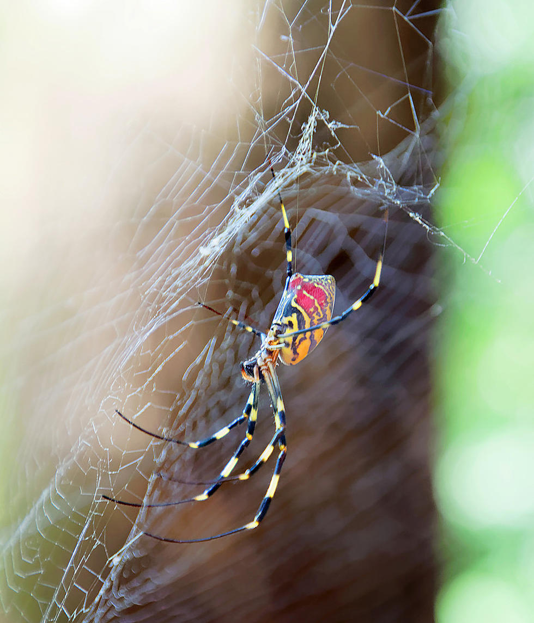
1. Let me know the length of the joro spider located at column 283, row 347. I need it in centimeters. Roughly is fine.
I make the joro spider located at column 283, row 347 about 7 cm.
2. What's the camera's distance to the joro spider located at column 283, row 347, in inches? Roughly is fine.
About 4 in.
